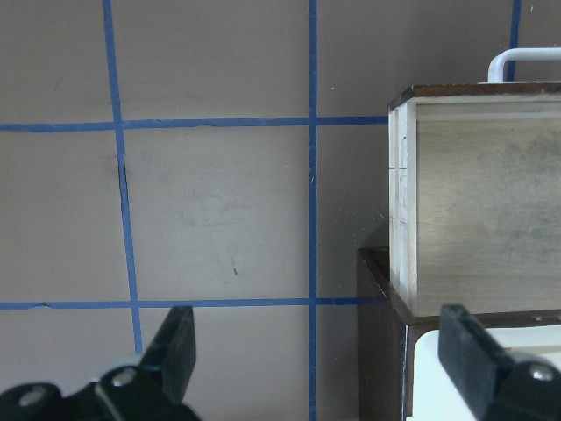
The end effector reaches the white bar handle located at (517,54) with its fingertips after moving 18.4 cm right, 13.0 cm up and 23.2 cm forward.
